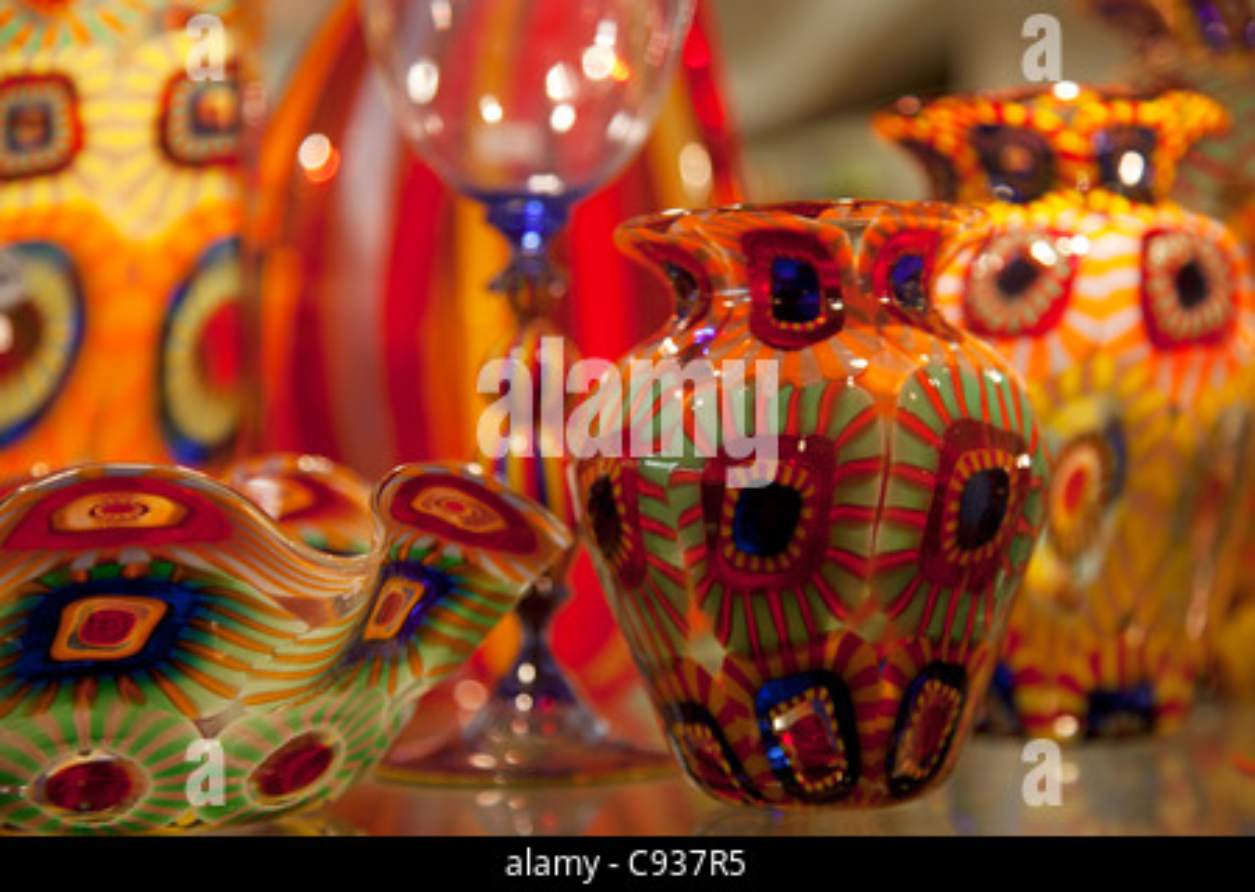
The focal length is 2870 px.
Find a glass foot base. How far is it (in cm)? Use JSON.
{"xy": [531, 751], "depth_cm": 71.5}
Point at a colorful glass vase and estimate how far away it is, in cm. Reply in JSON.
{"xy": [826, 503], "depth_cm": 61.1}
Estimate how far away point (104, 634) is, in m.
0.584
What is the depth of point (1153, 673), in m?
0.746
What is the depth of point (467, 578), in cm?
63.2
